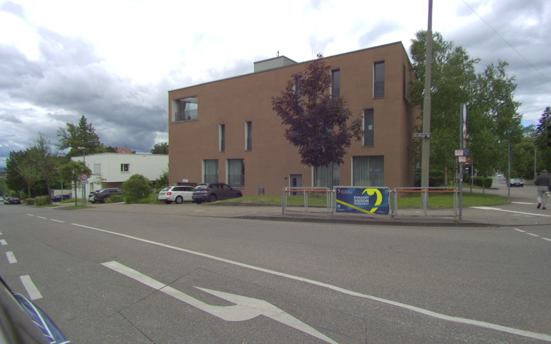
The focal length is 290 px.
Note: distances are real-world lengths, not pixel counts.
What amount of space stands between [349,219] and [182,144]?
23934mm

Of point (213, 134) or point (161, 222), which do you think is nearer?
point (161, 222)

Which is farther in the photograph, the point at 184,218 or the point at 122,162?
the point at 122,162

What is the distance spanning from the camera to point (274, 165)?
24.4m

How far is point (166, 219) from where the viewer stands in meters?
13.8

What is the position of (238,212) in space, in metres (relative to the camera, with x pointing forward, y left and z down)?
(14.08, 1.78, 1.92)

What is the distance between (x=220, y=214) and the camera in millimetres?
14272

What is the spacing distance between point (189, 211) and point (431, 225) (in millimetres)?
12627

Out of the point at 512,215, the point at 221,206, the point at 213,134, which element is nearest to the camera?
the point at 512,215

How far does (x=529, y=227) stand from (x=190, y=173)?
26493mm

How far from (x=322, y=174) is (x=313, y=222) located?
496 inches

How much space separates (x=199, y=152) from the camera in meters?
29.0

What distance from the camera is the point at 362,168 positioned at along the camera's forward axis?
2118 cm

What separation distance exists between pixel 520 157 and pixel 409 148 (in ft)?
21.5

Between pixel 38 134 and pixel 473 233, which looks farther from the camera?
pixel 38 134

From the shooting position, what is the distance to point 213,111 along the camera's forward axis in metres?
27.9

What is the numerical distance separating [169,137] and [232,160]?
8675 millimetres

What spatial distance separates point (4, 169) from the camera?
62.5m

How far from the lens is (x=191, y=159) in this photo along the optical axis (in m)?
29.6

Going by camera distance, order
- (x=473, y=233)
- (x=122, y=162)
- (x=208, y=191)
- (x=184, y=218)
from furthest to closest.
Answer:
(x=122, y=162), (x=208, y=191), (x=184, y=218), (x=473, y=233)

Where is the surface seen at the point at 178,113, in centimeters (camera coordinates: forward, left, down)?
(3128, 1040, -606)

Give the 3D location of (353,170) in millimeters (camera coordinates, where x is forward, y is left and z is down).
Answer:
(21279, -5637, -82)

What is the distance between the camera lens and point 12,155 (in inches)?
2559
